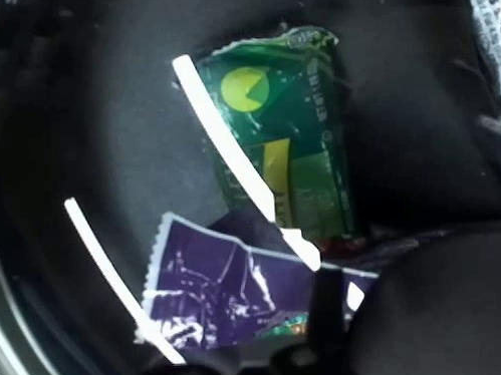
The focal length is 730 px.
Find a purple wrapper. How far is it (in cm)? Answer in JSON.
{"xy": [228, 288], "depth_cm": 20.7}
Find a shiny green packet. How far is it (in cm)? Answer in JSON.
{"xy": [268, 74], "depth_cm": 22.0}
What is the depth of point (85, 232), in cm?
26.7
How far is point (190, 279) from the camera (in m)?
0.206
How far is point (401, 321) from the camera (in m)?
0.146
